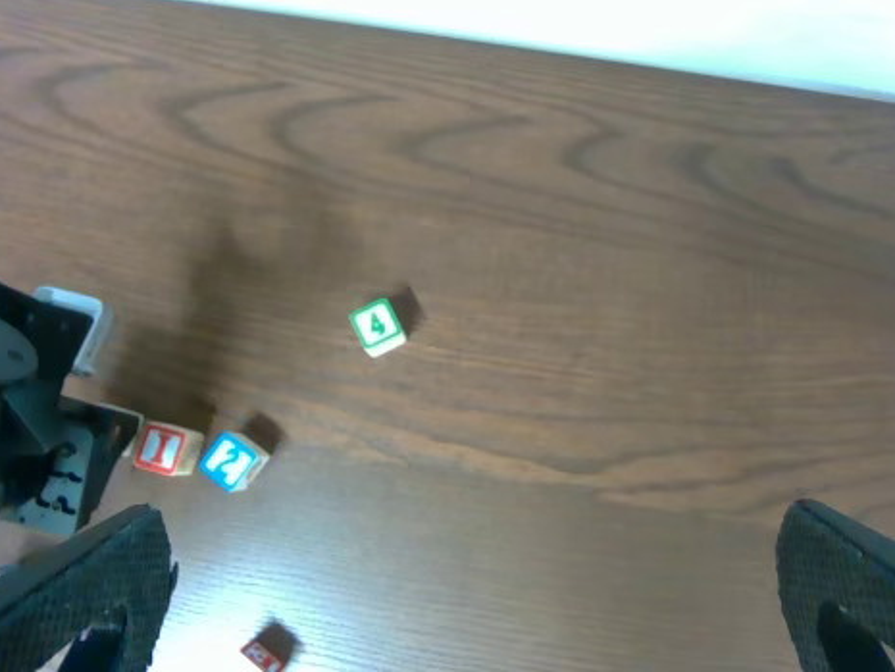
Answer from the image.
State whether the green-marked cube appears left or right of the gripper. left
In this picture, how far from the camera is the green-marked cube? 44.2 centimeters
Distance, please: fingertips to the block located at 168,443. 39.1 centimeters
